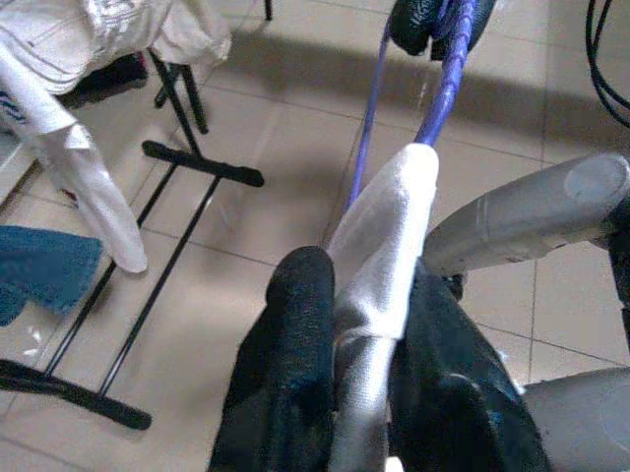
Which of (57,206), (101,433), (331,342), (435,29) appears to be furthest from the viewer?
(57,206)

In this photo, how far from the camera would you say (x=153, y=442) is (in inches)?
32.60

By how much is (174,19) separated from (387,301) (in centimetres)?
86.4

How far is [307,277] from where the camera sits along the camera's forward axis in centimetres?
7.4

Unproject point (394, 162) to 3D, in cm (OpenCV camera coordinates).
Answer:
(1.6, -1.6, 8.2)

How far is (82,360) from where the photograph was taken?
2.951ft

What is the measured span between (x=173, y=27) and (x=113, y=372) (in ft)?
2.432

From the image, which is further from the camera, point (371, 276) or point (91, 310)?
point (91, 310)

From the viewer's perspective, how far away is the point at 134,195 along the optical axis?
109.1 centimetres

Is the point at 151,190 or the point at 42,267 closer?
the point at 42,267

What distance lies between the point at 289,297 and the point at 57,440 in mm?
1017

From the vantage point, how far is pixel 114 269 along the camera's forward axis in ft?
3.258

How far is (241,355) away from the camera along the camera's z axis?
68mm

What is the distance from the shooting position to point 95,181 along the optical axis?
0.686 metres

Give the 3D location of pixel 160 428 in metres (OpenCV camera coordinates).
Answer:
(-0.334, 0.397, 0.840)

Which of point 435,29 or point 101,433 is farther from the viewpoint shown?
point 101,433

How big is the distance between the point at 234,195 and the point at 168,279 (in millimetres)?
288

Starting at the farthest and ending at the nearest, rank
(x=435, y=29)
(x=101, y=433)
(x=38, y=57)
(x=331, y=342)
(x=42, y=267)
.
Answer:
(x=101, y=433) → (x=38, y=57) → (x=42, y=267) → (x=435, y=29) → (x=331, y=342)

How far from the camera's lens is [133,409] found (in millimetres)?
847

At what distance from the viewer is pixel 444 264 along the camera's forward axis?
58.8 centimetres

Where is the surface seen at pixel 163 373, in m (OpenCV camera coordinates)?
(-0.346, 0.295, 0.886)

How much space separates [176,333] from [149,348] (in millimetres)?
67

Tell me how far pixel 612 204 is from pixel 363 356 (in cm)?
42.2
